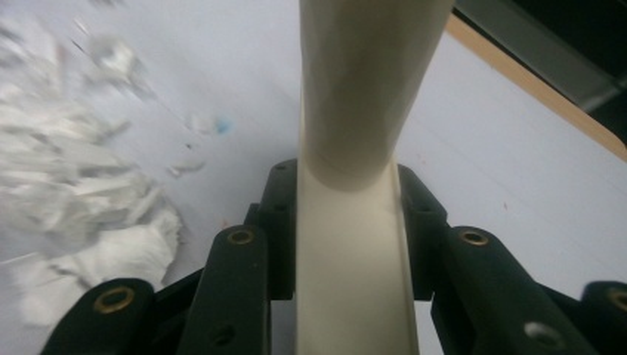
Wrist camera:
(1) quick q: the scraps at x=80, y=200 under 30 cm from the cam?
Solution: Yes
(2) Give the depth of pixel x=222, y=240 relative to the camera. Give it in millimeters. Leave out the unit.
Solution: 71
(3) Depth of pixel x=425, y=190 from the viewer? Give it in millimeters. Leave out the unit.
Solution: 91
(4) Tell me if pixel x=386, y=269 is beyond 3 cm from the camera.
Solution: Yes
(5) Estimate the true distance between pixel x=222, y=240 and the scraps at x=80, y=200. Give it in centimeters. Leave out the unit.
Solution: 11.2
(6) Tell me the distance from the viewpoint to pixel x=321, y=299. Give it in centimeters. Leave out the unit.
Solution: 7.2
